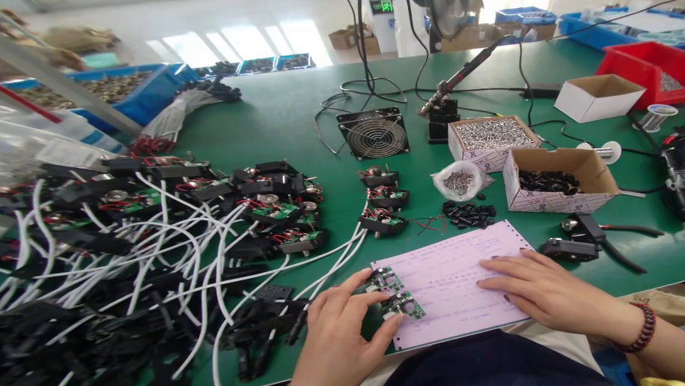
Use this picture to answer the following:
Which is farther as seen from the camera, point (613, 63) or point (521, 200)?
point (613, 63)

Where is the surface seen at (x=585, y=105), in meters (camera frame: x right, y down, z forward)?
(0.523, -0.275, 0.412)

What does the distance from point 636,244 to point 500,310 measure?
25.9 centimetres

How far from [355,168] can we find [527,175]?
0.356 metres

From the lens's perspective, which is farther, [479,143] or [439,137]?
[439,137]

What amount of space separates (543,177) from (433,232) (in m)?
0.258

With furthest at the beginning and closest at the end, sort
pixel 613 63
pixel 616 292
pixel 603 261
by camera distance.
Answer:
1. pixel 613 63
2. pixel 603 261
3. pixel 616 292

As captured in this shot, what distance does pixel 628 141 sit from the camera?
0.379m

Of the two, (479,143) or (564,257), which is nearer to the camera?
(564,257)

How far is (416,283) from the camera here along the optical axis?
12.63 inches

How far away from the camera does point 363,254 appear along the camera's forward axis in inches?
15.17

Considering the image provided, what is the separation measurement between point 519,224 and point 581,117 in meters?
0.422

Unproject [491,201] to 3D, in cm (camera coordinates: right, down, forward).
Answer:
(25.3, 1.6, 37.2)

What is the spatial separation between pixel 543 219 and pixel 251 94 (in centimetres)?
99.9

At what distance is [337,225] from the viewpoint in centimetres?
45.0

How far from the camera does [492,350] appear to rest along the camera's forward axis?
26.2 centimetres

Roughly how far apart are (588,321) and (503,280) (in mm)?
99

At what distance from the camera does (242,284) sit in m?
0.416

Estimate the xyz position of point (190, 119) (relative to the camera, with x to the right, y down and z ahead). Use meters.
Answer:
(-0.405, -0.275, 0.939)

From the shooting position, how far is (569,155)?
317 mm

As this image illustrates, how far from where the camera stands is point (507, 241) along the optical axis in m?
0.312

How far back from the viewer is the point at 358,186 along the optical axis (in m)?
0.512

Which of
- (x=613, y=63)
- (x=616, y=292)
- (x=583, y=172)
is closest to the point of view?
(x=616, y=292)
